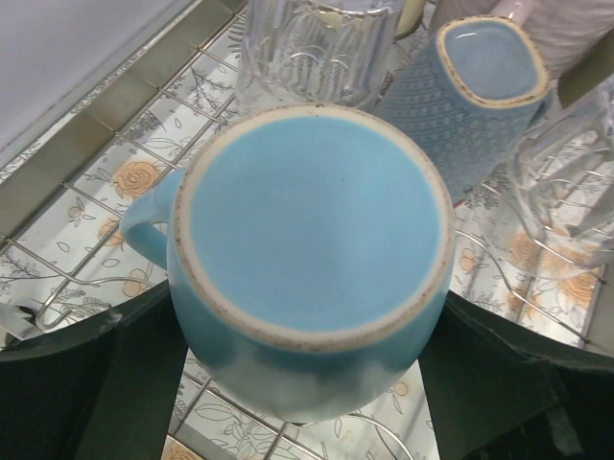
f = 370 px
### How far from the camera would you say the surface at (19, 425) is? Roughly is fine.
It's roughly 6cm from the lens.

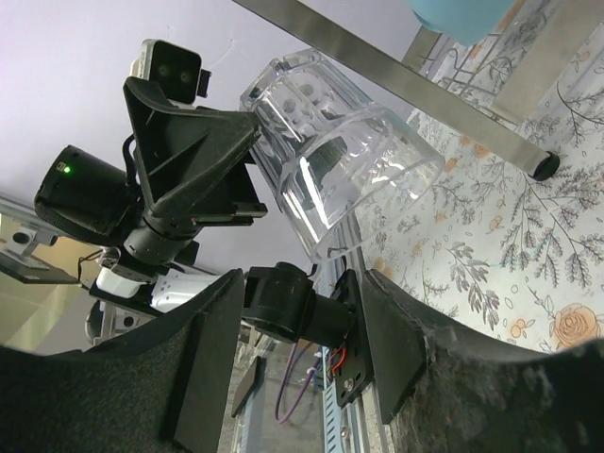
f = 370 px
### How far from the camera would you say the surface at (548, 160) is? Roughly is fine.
It's roughly 28cm from the lens.

